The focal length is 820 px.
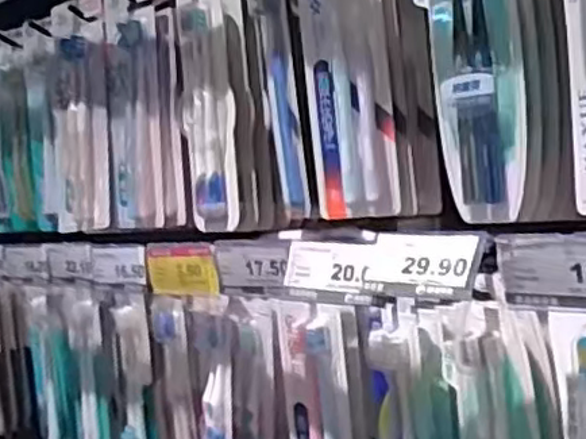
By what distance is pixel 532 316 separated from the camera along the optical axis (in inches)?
20.86

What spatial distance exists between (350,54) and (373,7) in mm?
38

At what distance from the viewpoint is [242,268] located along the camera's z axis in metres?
0.624

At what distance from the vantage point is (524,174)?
54.6 cm

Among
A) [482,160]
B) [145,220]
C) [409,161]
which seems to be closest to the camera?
[482,160]

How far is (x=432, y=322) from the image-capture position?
608 millimetres

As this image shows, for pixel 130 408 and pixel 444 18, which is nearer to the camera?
pixel 444 18

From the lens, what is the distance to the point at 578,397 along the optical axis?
1.645 ft

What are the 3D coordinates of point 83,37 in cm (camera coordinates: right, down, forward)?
(-21.7, -18.8, 83.5)

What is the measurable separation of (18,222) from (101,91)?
24.7 cm

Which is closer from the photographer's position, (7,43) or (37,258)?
(37,258)

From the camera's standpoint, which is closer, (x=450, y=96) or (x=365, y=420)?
(x=450, y=96)

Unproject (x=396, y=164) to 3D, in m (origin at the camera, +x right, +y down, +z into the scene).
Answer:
(0.077, -0.042, 0.612)

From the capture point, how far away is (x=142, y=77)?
0.791m

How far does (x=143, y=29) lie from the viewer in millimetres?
788

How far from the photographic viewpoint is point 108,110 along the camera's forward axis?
823 mm

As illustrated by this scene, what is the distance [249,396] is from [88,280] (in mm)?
197

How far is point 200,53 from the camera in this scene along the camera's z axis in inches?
28.93

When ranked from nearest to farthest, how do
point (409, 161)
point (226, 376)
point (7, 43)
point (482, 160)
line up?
point (482, 160)
point (409, 161)
point (226, 376)
point (7, 43)

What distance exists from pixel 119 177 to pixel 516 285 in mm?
463

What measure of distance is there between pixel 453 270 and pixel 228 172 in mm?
297

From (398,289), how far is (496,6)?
0.199 meters

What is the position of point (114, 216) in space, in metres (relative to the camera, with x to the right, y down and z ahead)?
(-0.180, -0.003, 0.818)
